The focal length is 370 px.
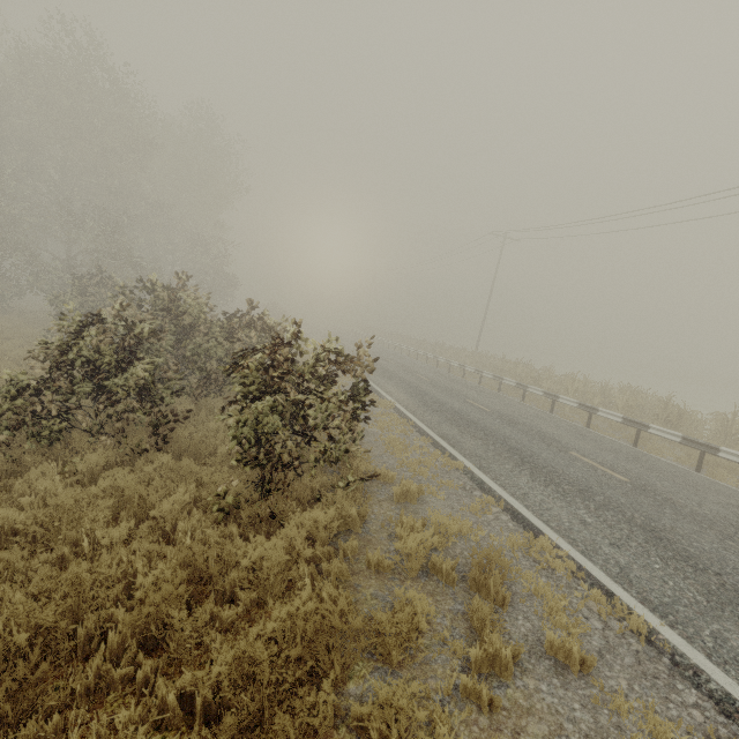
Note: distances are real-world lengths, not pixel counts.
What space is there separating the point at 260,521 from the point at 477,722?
10.9 ft

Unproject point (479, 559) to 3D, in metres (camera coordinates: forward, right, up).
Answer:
(4.63, 1.38, -2.38)

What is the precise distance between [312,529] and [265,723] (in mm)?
2273

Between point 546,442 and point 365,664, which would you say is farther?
point 546,442

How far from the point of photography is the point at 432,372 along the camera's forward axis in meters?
23.7

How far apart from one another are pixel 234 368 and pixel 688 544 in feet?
26.3

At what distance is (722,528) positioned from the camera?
6871mm

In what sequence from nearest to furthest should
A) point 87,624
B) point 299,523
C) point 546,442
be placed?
point 87,624, point 299,523, point 546,442

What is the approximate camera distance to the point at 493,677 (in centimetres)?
358

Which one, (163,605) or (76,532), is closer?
(163,605)

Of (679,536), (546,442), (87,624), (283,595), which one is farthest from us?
(546,442)

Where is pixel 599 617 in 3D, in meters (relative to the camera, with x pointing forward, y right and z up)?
(4.57, 2.85, -3.06)

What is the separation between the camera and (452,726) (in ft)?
10.1

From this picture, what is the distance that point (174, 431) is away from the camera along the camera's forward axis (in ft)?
24.7

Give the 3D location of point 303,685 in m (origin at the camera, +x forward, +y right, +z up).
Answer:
(3.42, -0.61, -2.92)

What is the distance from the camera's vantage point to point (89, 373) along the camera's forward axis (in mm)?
6566

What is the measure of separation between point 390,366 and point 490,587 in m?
19.2

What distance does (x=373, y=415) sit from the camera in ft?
40.9

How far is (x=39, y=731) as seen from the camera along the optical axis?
2.61 meters

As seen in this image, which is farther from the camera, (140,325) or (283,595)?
(140,325)

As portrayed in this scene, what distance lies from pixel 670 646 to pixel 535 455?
578 centimetres

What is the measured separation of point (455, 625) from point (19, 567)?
15.9 feet
